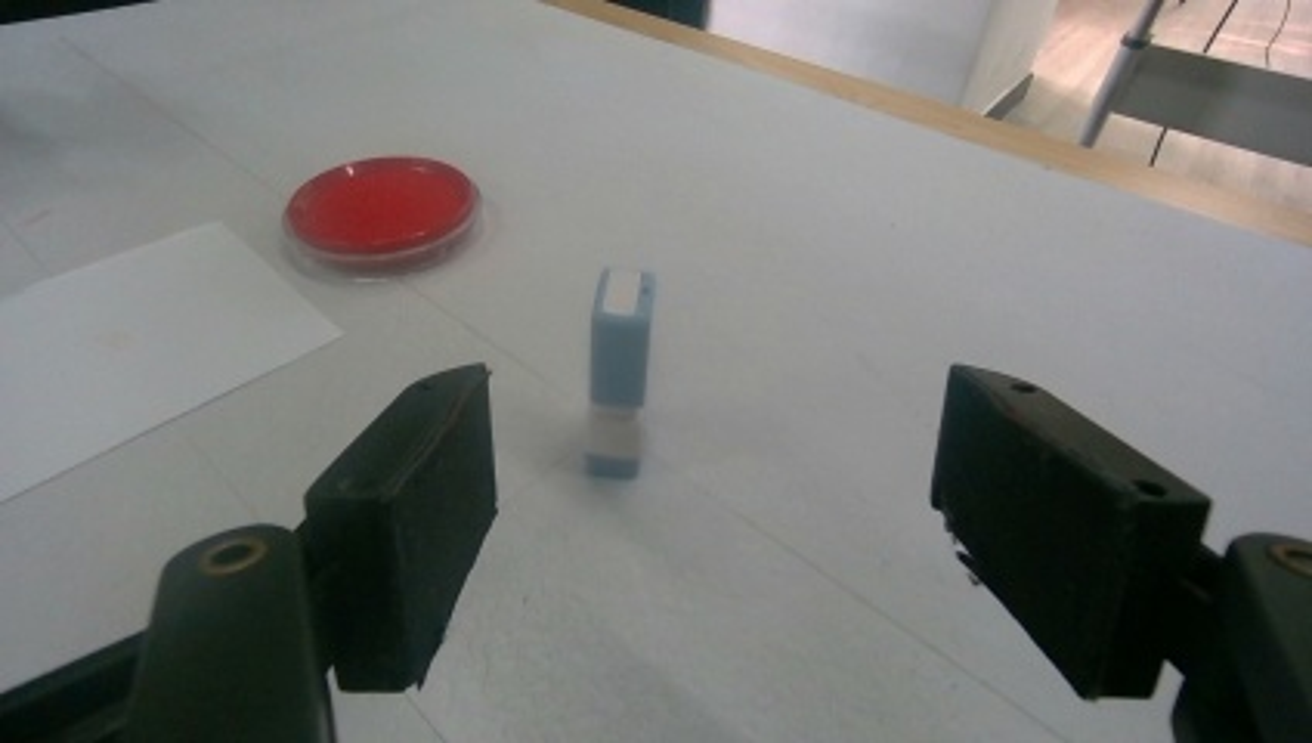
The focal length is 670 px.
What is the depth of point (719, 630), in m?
0.169
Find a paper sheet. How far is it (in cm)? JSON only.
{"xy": [146, 332], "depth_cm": 23.9}
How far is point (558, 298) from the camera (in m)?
0.263
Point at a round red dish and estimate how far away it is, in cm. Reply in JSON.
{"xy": [379, 212], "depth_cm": 28.0}
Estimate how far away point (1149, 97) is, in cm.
132.9
